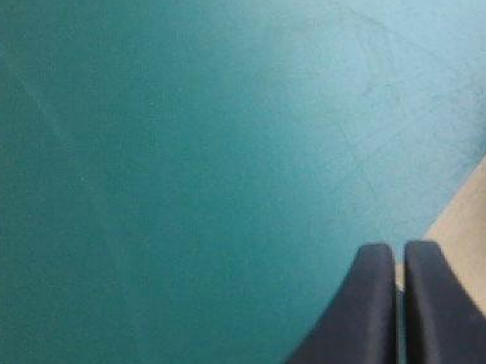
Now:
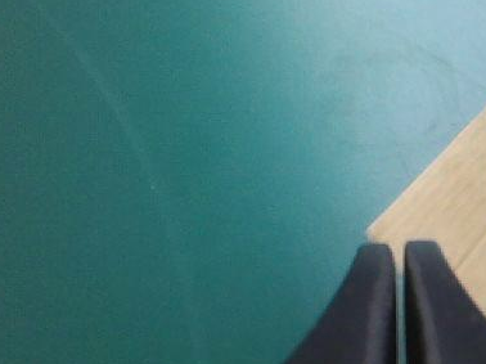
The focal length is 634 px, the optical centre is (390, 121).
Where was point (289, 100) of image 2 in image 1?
[220, 77]
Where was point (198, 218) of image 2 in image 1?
[133, 205]
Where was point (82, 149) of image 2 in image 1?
[8, 146]
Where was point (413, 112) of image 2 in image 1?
[348, 78]
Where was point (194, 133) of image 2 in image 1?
[123, 118]
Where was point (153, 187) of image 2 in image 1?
[84, 178]
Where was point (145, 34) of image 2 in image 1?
[65, 20]
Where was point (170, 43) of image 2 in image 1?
[91, 27]
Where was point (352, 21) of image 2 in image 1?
out of view
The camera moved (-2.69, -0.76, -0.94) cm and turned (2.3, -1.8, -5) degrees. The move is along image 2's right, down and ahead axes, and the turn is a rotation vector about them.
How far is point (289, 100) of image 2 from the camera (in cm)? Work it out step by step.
Match in image 1: (220, 77)
Lens distortion: small
With the camera's turn undone = (220, 77) rotated by (-2.3, 1.8, 5) degrees = (245, 89)
Shift in x = 245 − 289 = -44 px
Pixels from centre = 245 − 390 = -145 px
Depth = (focal length × move right − pixels from centre × move ahead) ÷ shift = (634 × (-2.69) − (-145) × (-0.94)) ÷ (-44) = (-1705.46 − 136.3) ÷ (-44) = -1841.76 ÷ (-44) = 41.9 cm
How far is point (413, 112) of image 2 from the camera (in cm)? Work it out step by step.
Match in image 1: (348, 78)
Lens distortion: small
With the camera's turn undone = (348, 78) rotated by (-2.3, 1.8, 5) degrees = (371, 101)
Shift in x = 371 − 413 = -42 px
Pixels from centre = 371 − 390 = -19 px
Depth = (focal length × move right − pixels from centre × move ahead) ÷ shift = (634 × (-2.69) − (-19) × (-0.94)) ÷ (-42) = (-1705.46 − 17.86) ÷ (-42) = -1723.32 ÷ (-42) = 41.0 cm
